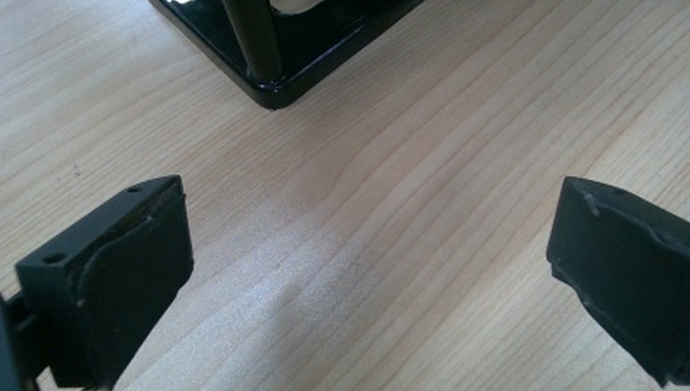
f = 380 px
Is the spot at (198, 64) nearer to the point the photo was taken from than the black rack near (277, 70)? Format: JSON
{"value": false}
